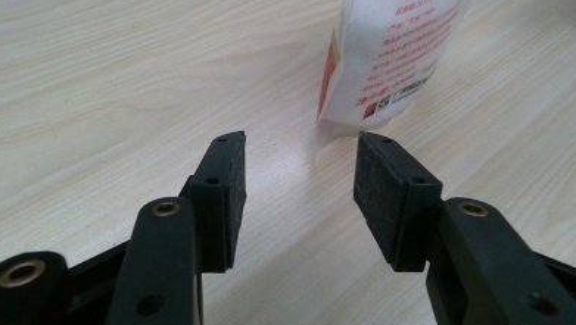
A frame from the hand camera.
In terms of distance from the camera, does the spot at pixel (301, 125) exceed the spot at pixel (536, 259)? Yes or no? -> Yes
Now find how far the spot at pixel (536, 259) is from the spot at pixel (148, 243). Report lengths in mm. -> 73 millimetres
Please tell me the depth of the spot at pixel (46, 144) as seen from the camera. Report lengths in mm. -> 156 millimetres
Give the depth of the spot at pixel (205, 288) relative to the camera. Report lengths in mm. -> 127 millimetres
